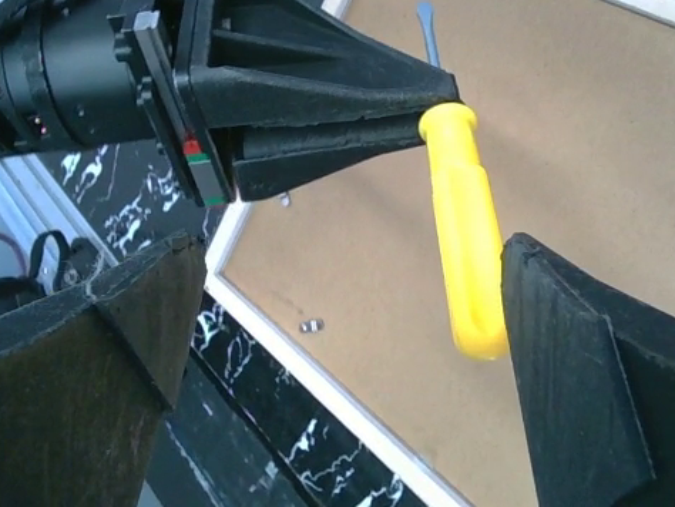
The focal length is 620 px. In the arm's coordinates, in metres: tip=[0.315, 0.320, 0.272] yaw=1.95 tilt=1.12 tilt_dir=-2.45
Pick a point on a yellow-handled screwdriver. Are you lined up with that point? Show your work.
Yellow-handled screwdriver: pixel (464, 230)
Where the gripper would land if it went straight down: (592, 256)
Offset right in the image ≈ 0.016 m (measured parallel to the ground, though from here the point appears left of the landing spot)
Offset up in the image ≈ 0.004 m
Image right, in the arm's axes = (cos(yaw), sin(yaw)) = (cos(1.95), sin(1.95)) = (-0.370, 0.929)
Image up, in the arm's axes = (-sin(yaw), cos(yaw)) = (-0.929, -0.370)
Move = offset right × image right + offset up × image up = 0.016 × (-0.370, 0.929) + 0.004 × (-0.929, -0.370) = (-0.010, 0.013) m
Goal = tip + move = (0.315, 0.320) + (-0.010, 0.013) = (0.305, 0.333) m
Distance to move = √((-0.010)² + 0.013²) = 0.016 m
Lined up (within 0.02 m)? 0.016 < 0.02, so yes
